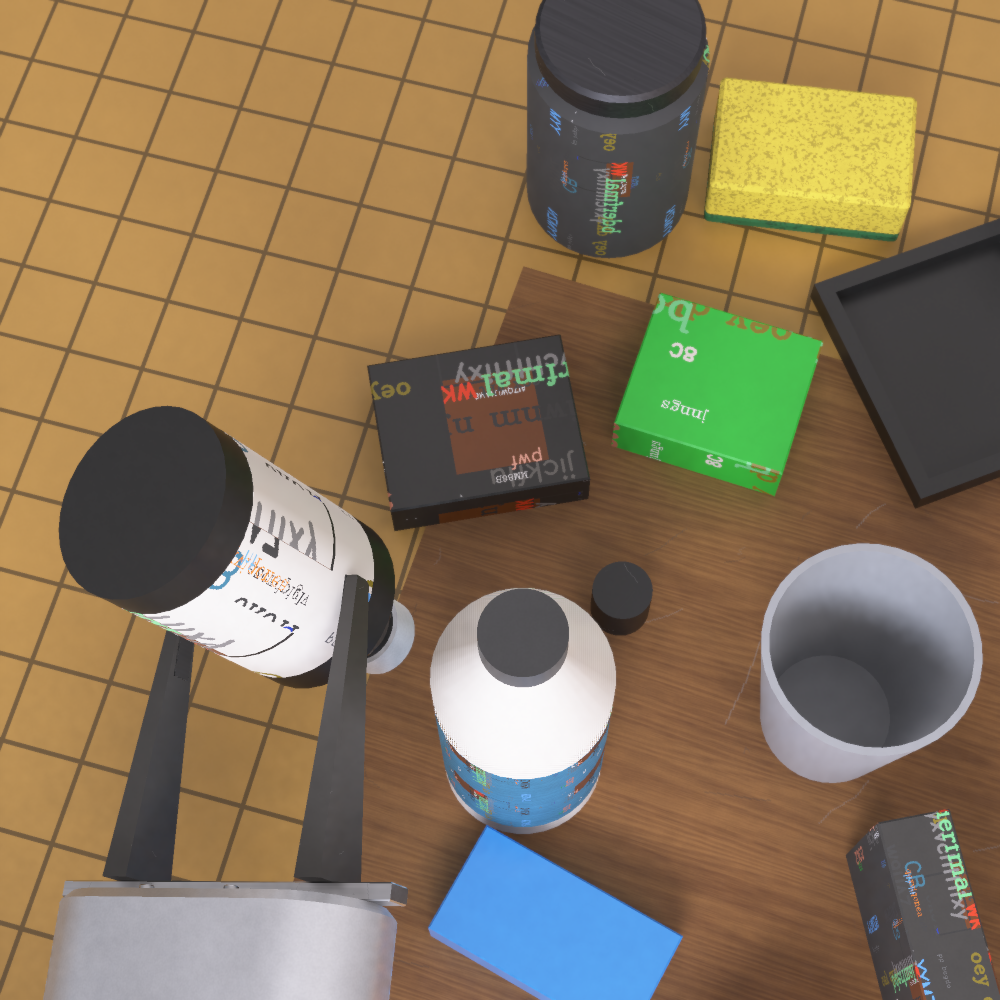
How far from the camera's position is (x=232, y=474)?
0.581m

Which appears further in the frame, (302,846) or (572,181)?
(572,181)

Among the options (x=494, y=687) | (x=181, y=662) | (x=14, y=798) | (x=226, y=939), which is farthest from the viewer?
(x=14, y=798)

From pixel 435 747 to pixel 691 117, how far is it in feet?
0.922

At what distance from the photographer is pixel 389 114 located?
0.871 meters

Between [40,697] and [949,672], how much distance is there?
0.372m

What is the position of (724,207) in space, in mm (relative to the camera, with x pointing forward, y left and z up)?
(834, -102, 133)

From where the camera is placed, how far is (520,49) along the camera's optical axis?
0.883 m

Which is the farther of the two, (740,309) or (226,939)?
(740,309)

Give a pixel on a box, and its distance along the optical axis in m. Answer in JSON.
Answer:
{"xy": [478, 432], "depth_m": 0.785}

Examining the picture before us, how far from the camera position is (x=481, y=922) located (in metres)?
0.711

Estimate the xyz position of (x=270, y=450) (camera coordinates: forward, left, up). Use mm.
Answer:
(811, 101, 22)

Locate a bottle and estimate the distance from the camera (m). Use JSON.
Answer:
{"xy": [224, 548], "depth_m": 0.579}

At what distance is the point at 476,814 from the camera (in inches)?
29.22

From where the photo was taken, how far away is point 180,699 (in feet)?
2.145

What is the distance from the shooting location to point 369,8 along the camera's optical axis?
893mm

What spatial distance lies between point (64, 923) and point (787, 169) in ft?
1.477

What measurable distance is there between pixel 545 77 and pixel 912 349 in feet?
0.697

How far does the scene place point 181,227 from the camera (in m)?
0.851
